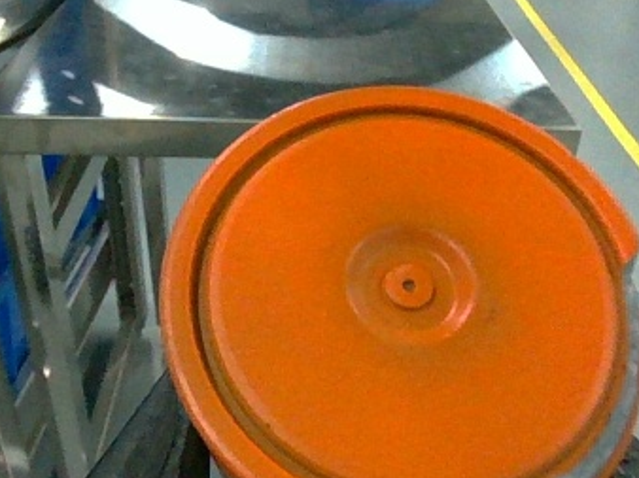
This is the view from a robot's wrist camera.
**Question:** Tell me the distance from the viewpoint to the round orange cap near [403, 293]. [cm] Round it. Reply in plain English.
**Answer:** 7 centimetres.

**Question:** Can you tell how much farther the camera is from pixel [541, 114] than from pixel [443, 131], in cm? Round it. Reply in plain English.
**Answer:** By about 63 centimetres.

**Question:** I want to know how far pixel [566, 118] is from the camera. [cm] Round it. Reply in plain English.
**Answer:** Estimated at 69 centimetres.

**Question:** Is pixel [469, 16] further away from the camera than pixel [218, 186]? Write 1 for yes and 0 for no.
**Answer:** 1

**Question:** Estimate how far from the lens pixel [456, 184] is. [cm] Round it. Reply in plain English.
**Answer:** It's about 7 centimetres away.

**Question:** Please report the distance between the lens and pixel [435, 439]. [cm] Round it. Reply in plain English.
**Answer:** Around 6 centimetres.

